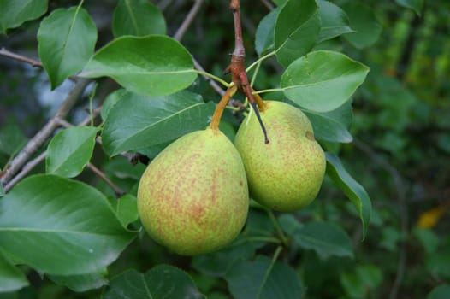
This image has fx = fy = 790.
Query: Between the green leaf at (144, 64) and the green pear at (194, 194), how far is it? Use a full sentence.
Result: The distance from the green pear at (194, 194) to the green leaf at (144, 64) is 83 mm.
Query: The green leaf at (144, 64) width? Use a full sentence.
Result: For the green leaf at (144, 64), the width is 33 mm.
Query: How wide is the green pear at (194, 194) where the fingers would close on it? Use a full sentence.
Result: The green pear at (194, 194) is approximately 61 mm in width.
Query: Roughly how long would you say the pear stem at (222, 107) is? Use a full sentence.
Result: The longest side of the pear stem at (222, 107) is approximately 28 mm.
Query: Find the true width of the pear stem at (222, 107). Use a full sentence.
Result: Measured across, the pear stem at (222, 107) comes to 5 mm.
